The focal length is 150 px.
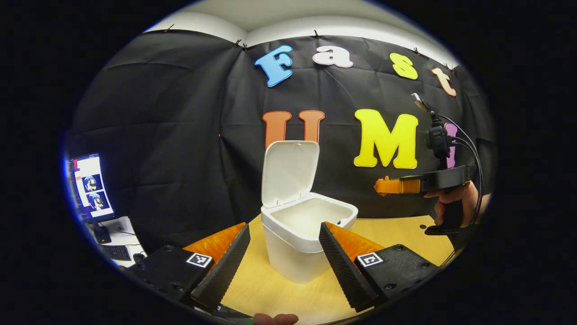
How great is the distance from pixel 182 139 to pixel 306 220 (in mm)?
723

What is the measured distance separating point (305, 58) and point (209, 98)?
608mm

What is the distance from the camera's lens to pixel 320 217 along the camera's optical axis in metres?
0.45

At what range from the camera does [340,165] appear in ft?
2.09

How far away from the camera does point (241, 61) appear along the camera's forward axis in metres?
0.68

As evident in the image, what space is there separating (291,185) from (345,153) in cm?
35.6

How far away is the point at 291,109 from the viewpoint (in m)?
0.67

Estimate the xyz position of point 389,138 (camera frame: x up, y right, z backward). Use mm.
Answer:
(146, 462, -533)

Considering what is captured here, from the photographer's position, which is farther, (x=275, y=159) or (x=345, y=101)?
(x=345, y=101)

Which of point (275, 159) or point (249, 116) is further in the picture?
point (249, 116)

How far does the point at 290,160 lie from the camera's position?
1.186ft

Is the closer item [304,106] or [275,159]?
[275,159]

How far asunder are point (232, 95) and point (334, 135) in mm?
636

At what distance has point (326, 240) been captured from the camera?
11.6 cm

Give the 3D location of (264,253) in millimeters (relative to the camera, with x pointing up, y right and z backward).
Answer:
(-398, -97, -483)

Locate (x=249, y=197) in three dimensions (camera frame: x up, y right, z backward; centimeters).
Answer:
(-21.2, -23.9, -84.1)

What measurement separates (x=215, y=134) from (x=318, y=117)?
57.7 cm

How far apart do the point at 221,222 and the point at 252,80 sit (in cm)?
103.2

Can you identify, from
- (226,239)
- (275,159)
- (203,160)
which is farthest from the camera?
(203,160)

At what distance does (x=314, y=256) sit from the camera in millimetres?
252

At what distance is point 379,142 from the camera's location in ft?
1.81

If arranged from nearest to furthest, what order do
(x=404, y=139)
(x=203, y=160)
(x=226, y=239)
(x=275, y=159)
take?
(x=226, y=239)
(x=275, y=159)
(x=404, y=139)
(x=203, y=160)

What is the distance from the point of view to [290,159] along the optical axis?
0.36m
